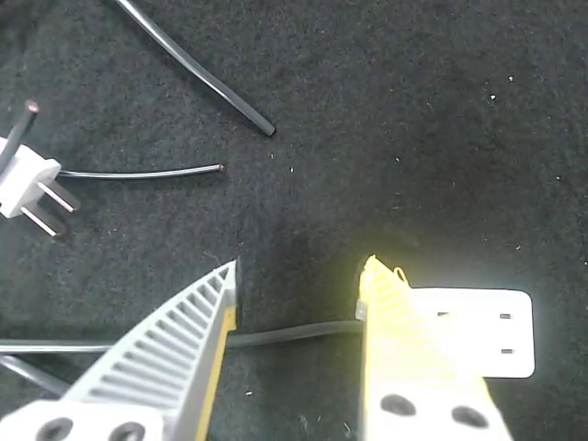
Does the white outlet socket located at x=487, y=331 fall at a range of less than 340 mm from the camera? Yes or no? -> yes
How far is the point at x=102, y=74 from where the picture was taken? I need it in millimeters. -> 167 mm
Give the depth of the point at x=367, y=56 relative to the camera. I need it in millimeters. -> 180 mm
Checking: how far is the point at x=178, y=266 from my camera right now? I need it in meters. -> 0.158 m
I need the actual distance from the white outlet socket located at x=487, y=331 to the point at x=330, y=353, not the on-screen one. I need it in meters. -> 0.056 m
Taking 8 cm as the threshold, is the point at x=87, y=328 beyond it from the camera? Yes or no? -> yes
